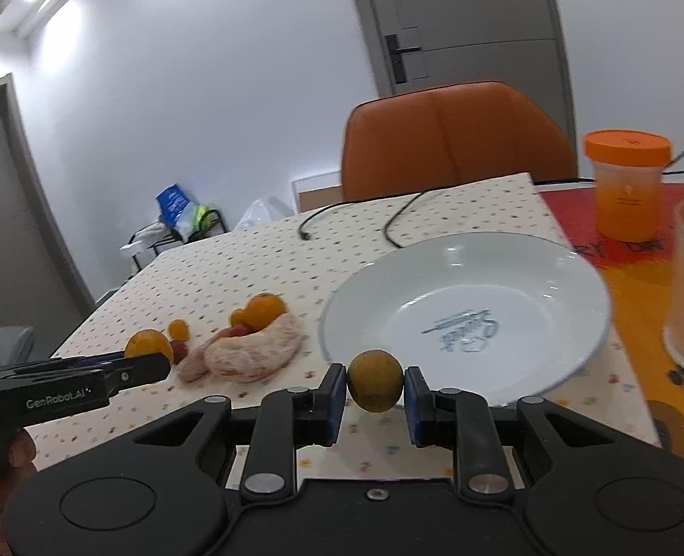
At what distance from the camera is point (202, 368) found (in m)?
0.320

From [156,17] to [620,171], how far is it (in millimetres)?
2251

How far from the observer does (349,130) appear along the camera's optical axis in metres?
0.670

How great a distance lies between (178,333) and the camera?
379 mm

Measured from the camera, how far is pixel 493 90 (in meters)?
0.671

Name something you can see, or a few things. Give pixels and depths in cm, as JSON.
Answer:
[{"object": "small brownish-yellow round fruit", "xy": [375, 380], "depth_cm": 12.9}, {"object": "white plate", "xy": [515, 272], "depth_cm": 29.6}, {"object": "orange-lidded jar", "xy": [626, 183], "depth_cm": 29.0}]

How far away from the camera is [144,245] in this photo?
2018 millimetres

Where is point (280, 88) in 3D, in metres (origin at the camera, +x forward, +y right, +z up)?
(1.663, -0.310, 0.906)

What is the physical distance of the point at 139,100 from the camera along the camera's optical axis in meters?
1.819

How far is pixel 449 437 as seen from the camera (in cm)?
8.9

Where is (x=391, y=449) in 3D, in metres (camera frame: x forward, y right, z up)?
(0.208, 0.027, -0.101)

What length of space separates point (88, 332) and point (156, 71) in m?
1.851

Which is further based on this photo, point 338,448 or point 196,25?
point 196,25

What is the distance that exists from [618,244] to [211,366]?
0.409 m

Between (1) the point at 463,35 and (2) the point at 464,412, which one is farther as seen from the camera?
(1) the point at 463,35

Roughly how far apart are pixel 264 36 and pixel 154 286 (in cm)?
152.0

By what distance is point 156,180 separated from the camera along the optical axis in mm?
2060

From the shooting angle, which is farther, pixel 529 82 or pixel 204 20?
pixel 204 20
